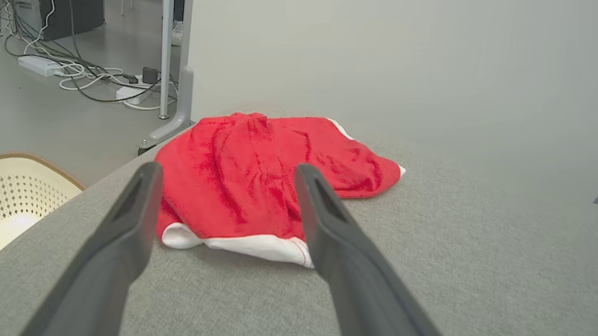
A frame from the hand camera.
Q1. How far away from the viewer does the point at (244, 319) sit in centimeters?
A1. 23.0 cm

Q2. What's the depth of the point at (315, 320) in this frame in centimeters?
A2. 24.2 cm

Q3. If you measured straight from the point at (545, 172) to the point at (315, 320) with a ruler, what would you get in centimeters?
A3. 56.5 cm

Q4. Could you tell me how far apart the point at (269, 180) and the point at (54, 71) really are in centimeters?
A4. 125.5 cm

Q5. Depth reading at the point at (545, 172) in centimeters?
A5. 63.8 cm

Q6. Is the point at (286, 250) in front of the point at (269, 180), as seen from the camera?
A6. yep

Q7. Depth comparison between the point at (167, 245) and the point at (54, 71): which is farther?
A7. the point at (54, 71)

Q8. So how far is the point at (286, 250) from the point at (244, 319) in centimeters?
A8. 5.5 cm

